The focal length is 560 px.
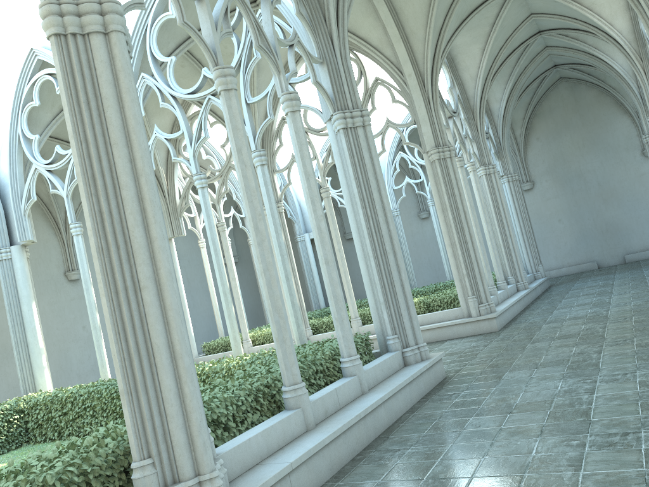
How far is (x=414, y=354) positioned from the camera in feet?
25.7

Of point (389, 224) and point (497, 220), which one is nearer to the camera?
point (389, 224)

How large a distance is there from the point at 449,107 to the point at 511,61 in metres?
4.97

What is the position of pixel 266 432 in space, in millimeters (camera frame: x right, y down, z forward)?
(-501, 1627, 4851)

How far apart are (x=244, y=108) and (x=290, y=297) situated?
123 inches

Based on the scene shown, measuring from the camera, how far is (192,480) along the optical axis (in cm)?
381

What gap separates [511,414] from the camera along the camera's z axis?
5623 millimetres

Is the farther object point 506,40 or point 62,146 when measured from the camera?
point 62,146

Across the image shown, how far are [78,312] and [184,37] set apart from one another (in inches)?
424

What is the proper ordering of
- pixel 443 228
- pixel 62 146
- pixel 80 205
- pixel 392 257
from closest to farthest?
pixel 392 257 < pixel 443 228 < pixel 62 146 < pixel 80 205

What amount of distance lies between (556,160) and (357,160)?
17572 millimetres

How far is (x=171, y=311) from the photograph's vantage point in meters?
3.95

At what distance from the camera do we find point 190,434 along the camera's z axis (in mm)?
3898

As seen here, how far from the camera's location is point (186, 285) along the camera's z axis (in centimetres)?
2277

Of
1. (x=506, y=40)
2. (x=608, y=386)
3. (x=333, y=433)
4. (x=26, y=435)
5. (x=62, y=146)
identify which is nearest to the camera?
(x=333, y=433)

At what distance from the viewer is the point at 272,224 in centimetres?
897

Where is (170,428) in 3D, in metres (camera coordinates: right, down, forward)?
(-1.06, 1.27, 3.84)

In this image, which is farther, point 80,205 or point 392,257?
point 80,205

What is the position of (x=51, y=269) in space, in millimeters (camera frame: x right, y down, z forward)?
(-8590, 828, 17696)

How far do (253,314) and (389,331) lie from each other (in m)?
18.9

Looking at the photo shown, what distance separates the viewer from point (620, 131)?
21858mm

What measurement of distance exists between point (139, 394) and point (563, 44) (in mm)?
18351

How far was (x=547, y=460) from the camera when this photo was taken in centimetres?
425
